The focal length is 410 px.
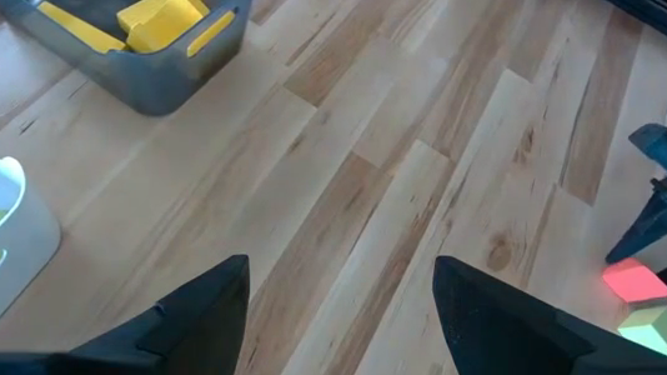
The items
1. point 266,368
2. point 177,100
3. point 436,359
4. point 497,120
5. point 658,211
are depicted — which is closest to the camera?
point 266,368

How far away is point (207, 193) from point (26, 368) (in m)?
0.275

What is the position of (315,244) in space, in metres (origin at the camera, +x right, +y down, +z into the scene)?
(-0.014, 0.043, 0.303)

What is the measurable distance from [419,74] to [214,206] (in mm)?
235

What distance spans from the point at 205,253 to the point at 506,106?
0.318 m

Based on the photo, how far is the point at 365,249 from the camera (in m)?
0.312

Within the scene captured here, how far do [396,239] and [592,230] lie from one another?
7.54 inches

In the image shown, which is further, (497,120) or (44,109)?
(497,120)

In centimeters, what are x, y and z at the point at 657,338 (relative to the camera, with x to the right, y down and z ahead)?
(24.6, 11.5, 31.3)

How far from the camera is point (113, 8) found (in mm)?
344

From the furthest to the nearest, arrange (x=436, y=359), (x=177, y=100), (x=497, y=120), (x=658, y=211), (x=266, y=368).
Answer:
(x=497, y=120) > (x=658, y=211) > (x=177, y=100) > (x=436, y=359) > (x=266, y=368)

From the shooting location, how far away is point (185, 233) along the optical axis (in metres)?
0.282

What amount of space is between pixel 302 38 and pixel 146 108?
160mm

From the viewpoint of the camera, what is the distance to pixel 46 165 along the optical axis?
0.278m

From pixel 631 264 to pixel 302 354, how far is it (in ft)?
0.946

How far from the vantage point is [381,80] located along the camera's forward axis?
0.386m

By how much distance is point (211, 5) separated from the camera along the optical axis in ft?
1.204

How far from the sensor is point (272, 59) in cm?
36.6

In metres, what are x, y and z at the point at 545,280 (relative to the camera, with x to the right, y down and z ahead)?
(0.175, 0.078, 0.341)

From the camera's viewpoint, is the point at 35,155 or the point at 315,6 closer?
the point at 35,155

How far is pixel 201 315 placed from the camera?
0.222ft

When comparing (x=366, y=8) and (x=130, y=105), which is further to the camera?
(x=366, y=8)

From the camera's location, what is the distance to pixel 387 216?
0.328 m
